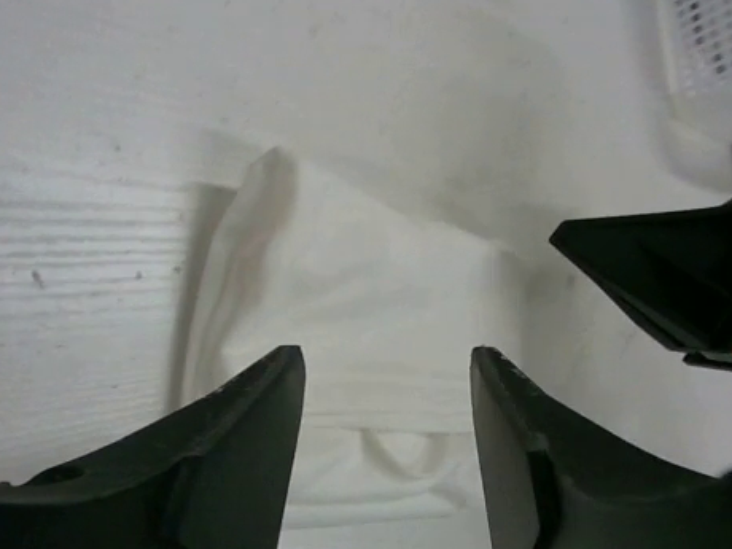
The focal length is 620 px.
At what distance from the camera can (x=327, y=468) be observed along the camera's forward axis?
0.808 ft

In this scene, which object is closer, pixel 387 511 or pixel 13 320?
pixel 13 320

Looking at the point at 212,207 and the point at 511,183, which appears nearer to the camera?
the point at 212,207

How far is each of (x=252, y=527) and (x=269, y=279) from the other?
0.144 meters

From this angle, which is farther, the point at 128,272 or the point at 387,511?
the point at 387,511

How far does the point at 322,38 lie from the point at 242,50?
0.146 feet

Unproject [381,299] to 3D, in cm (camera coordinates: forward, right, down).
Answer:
(27.9, 0.7, 1.2)

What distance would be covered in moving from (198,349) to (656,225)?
0.201 m

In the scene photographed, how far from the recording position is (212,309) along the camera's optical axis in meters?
0.225

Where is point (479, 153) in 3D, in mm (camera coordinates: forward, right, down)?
(345, 64, -67)

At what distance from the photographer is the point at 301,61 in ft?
0.888

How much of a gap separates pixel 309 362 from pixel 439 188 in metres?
0.122

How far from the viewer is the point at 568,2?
1.457 feet

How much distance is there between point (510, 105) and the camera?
37.2 centimetres

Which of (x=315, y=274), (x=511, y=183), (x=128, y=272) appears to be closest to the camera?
(x=128, y=272)

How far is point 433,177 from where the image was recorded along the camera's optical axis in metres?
0.315

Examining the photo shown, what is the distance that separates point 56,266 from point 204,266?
4.9cm

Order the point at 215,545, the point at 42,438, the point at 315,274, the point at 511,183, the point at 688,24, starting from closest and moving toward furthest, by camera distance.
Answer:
the point at 215,545
the point at 42,438
the point at 315,274
the point at 511,183
the point at 688,24

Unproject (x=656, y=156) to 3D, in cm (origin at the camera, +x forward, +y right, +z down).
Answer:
(51.1, 24.6, -10.0)

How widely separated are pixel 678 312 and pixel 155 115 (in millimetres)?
227

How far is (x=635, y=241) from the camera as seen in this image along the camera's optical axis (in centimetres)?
27.1

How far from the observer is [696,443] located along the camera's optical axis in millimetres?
483

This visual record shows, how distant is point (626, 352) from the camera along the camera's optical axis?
42.4cm
